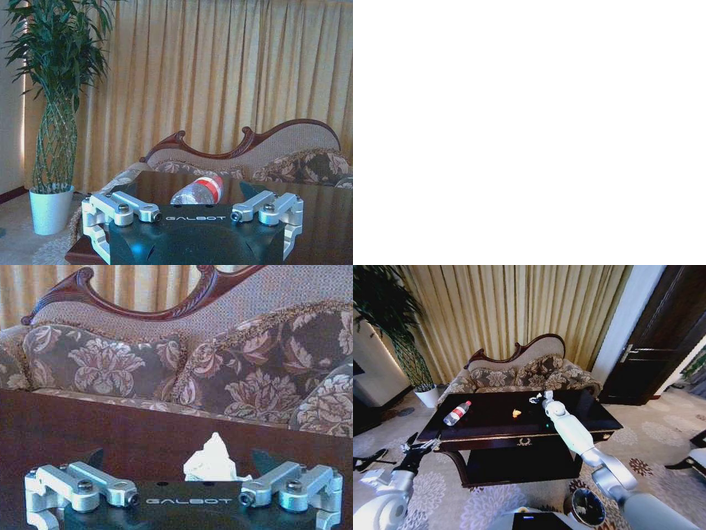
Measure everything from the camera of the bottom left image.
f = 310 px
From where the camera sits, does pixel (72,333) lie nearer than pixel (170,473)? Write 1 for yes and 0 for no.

0

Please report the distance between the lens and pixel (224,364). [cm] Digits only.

120

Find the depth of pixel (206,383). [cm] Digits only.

121

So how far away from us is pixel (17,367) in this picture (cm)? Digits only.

127

